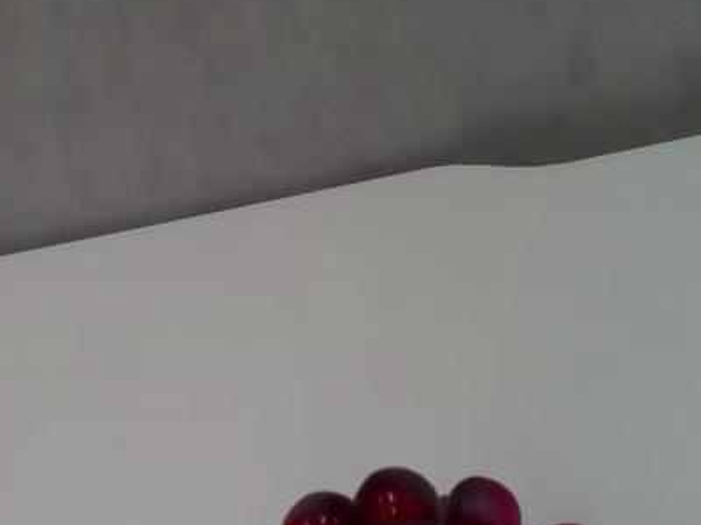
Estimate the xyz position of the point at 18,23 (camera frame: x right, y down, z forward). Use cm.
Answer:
(-14.5, -10.5, 46.9)

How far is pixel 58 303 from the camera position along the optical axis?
1.487ft

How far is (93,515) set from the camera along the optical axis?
1.088 ft

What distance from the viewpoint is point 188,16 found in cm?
48.0

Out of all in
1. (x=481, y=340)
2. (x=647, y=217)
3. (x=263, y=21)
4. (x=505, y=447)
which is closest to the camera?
(x=505, y=447)

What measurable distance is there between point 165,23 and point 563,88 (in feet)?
0.625

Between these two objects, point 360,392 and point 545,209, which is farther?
point 545,209

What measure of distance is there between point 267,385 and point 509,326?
0.289 ft

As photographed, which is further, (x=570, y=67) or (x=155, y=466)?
(x=570, y=67)

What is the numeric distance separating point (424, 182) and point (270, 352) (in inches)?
5.32

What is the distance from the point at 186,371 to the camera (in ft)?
1.283

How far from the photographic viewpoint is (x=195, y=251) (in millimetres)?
472

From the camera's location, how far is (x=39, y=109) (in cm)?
48.5

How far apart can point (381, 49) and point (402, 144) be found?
4.8 cm

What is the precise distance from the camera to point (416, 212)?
465 mm

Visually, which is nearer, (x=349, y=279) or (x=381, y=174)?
(x=349, y=279)

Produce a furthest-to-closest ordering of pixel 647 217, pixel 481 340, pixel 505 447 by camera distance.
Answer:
pixel 647 217 > pixel 481 340 > pixel 505 447

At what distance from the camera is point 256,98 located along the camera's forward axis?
0.497m

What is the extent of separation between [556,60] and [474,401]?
0.738 ft

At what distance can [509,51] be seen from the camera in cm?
50.6

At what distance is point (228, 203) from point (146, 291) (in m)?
0.088

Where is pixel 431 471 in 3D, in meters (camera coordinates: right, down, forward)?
(0.025, 0.063, 0.321)

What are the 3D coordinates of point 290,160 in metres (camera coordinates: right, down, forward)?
(-0.029, -0.050, 0.515)
